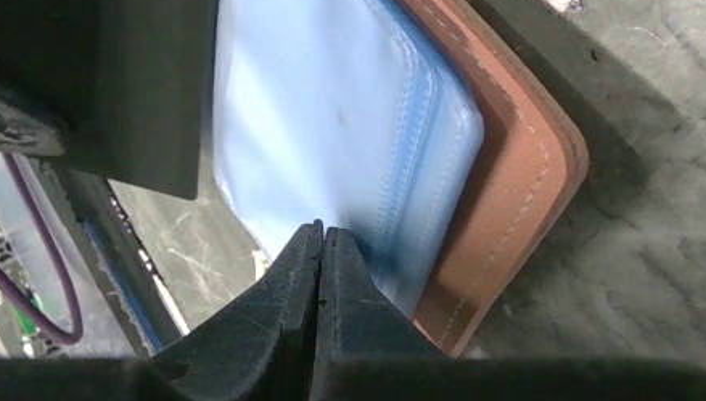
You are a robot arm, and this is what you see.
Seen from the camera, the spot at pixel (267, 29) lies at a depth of 5.3 inches.
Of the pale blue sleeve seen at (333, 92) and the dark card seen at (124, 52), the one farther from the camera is the dark card.
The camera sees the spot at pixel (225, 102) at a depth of 6.4 inches.
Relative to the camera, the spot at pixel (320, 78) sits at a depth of 5.0 inches.
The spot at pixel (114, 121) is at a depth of 7.2 inches.
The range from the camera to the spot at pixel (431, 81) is 4.0 inches.
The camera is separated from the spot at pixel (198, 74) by 6.4 inches.
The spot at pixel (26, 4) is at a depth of 6.3 inches.
